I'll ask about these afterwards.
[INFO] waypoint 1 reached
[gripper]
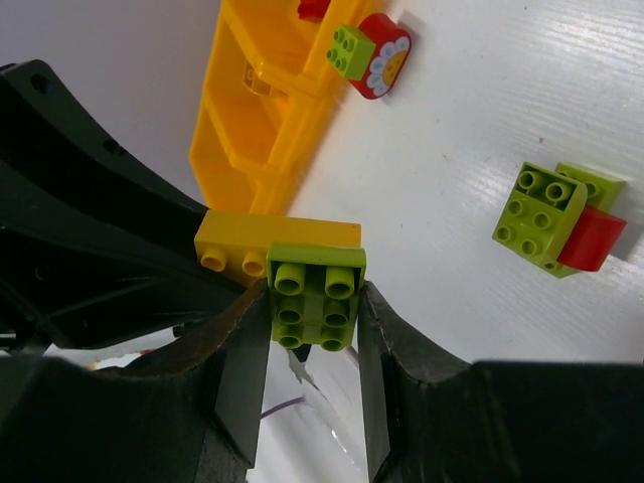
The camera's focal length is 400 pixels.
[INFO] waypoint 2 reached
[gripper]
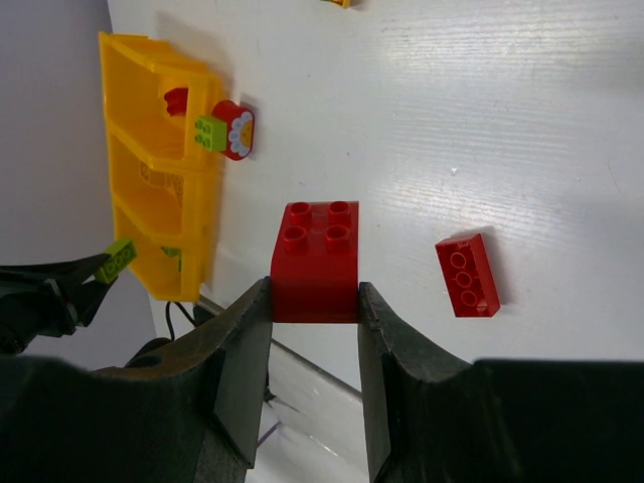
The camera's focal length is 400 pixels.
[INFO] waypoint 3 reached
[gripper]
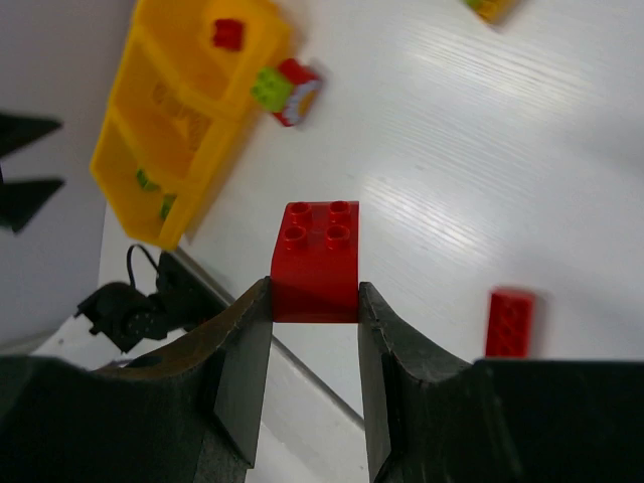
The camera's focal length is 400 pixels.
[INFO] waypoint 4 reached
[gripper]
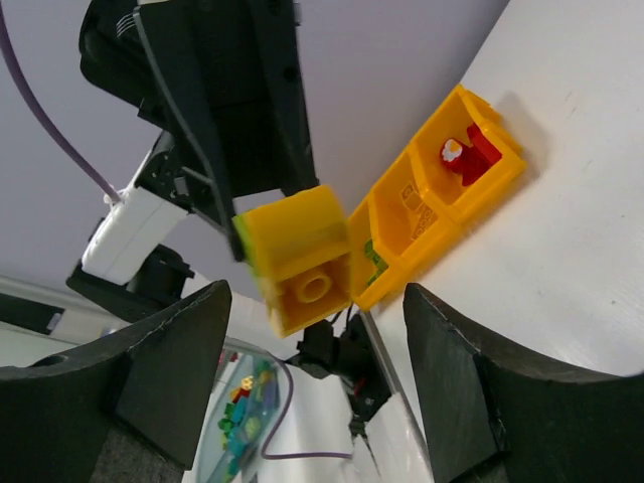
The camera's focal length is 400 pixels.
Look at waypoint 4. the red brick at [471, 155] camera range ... 23.2 inches.
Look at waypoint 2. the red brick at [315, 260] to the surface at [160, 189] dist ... 22.6 inches.
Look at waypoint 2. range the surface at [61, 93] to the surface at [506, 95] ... 27.3 inches.
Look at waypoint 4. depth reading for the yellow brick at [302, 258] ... 5.8 inches.
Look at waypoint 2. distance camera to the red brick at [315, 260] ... 5.6 inches.
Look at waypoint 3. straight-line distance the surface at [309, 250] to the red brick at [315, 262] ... 0.3 inches.
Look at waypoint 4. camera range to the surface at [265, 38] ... 7.2 inches.
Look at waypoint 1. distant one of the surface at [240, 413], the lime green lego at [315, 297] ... The lime green lego at [315, 297].
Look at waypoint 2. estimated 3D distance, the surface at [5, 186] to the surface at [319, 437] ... 24.6 inches.
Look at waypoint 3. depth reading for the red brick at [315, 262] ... 5.6 inches.
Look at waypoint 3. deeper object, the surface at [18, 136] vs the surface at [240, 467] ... The surface at [18, 136].
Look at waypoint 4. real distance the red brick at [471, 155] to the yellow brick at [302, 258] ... 20.1 inches.
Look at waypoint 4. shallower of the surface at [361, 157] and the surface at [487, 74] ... The surface at [487, 74].
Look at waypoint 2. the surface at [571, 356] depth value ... 11.6 inches.
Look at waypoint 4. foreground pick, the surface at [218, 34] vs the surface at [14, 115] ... The surface at [218, 34].
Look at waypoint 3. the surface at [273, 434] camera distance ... 22.3 inches.
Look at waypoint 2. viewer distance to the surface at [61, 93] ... 25.5 inches.
